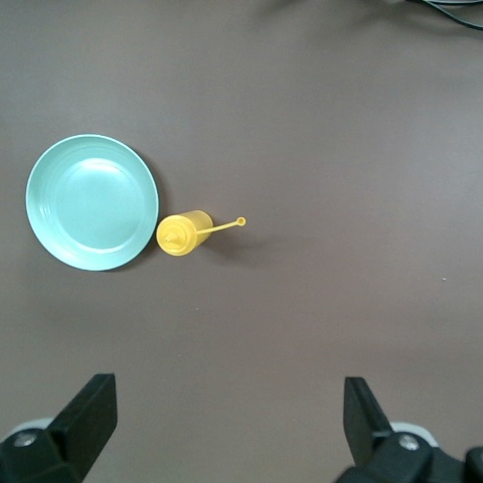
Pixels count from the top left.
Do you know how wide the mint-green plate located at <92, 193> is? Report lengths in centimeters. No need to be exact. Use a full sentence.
The real-world width of the mint-green plate located at <92, 193> is close to 20 cm.

